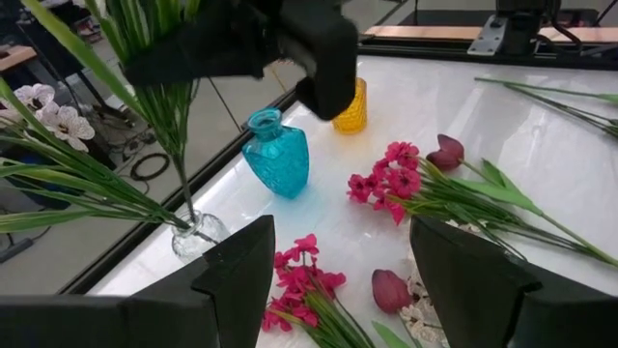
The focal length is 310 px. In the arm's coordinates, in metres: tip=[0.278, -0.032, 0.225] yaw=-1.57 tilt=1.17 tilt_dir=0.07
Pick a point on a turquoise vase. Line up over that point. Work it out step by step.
Turquoise vase: pixel (275, 153)
Spot straight below the gripper: below the picture
Gap right in the picture ≈ -0.085 m
Gap up in the picture ≈ 0.252 m
Picture right, in the arm's axes = (cos(yaw), sin(yaw)) = (cos(-1.57), sin(-1.57)) = (0.001, -1.000)
Picture up, in the arm's axes = (-sin(yaw), cos(yaw)) = (1.000, 0.001)
Move = gap right × picture right + gap up × picture up = -0.085 × (0.001, -1.000) + 0.252 × (1.000, 0.001) = (0.252, 0.085) m
Goal = tip + move = (0.278, -0.032) + (0.252, 0.085) = (0.530, 0.053) m
Distance to move = √(0.252² + 0.085²) = 0.266 m
Lined up before the move (within 0.02 m)? 0.266 ≥ 0.02, so no
